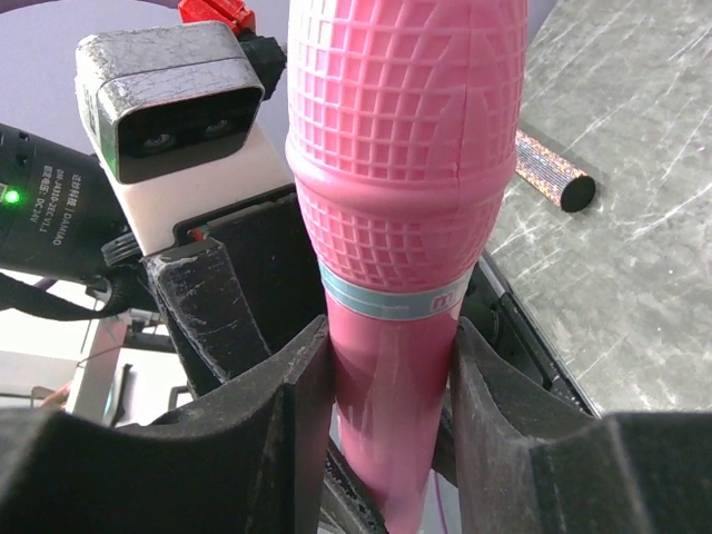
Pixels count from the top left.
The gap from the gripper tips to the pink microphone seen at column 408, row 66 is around 9.0 centimetres.
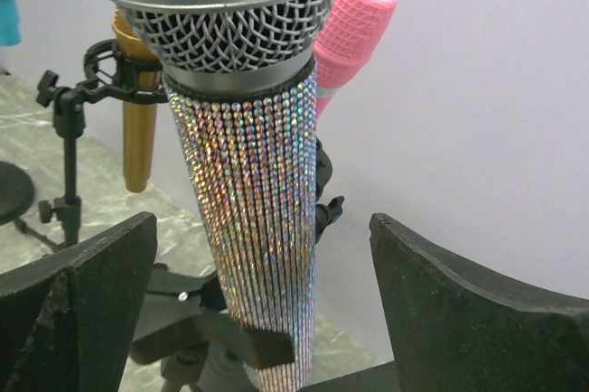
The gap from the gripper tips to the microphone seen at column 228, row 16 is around 8.5 centimetres.
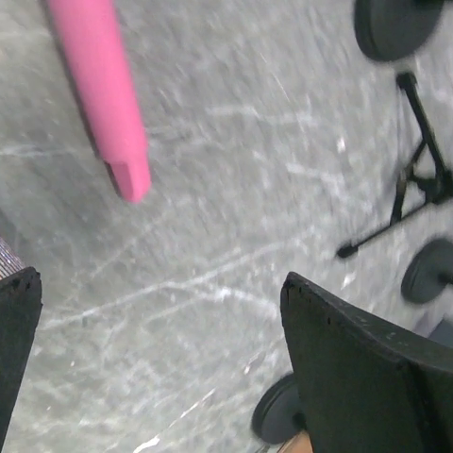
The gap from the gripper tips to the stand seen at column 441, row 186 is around 36.7 centimetres.
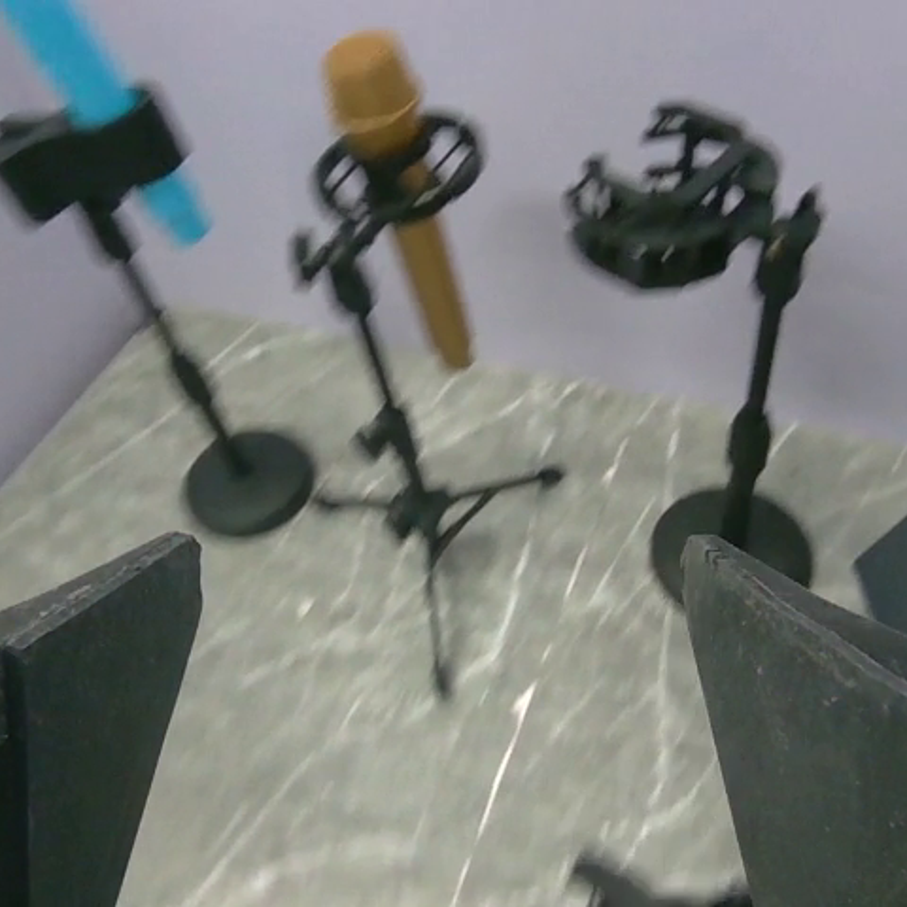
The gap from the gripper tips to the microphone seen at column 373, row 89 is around 32.5 centimetres.
